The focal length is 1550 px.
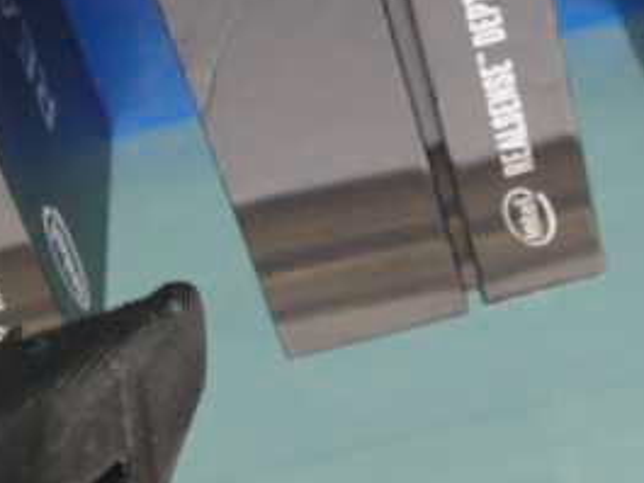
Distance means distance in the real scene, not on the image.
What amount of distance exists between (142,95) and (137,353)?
18.2cm

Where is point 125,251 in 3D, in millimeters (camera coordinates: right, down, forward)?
(-39, 2, 309)

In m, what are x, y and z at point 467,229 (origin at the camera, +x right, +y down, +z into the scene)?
(0.023, -0.002, 0.244)

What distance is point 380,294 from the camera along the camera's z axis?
9.76 inches

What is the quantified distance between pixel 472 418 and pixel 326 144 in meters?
0.06

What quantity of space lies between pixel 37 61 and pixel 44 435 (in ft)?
0.52

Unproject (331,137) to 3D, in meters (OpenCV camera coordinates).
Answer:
(0.001, -0.016, 0.233)

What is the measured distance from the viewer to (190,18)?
0.22 m

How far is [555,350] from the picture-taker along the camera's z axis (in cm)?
27.6

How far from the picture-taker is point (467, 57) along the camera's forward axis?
226 mm

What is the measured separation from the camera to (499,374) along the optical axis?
0.27 meters

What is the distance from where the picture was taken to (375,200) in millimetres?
239

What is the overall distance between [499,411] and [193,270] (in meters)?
0.07

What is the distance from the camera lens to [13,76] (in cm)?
25.5

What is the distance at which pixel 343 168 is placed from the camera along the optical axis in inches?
9.27

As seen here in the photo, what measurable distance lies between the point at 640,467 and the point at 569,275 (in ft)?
0.11

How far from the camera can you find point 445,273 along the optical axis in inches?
9.71

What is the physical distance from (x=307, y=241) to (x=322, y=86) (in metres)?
0.03
